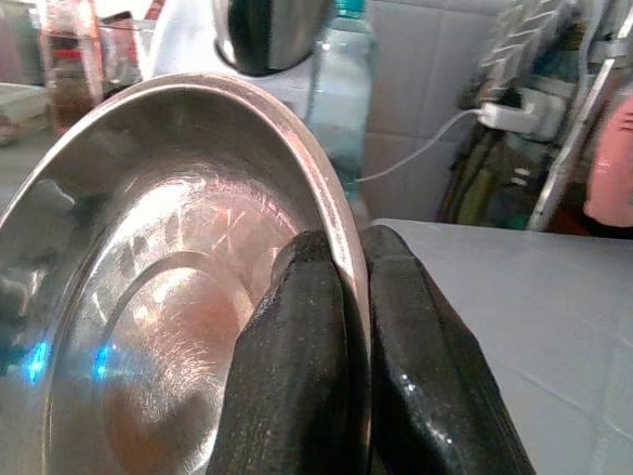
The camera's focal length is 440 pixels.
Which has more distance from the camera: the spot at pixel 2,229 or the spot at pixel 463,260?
The spot at pixel 463,260.

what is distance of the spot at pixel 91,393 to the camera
164 millimeters.

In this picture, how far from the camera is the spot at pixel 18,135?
610 millimeters.

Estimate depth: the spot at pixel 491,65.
654 millimeters.

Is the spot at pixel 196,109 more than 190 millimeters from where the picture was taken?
No.

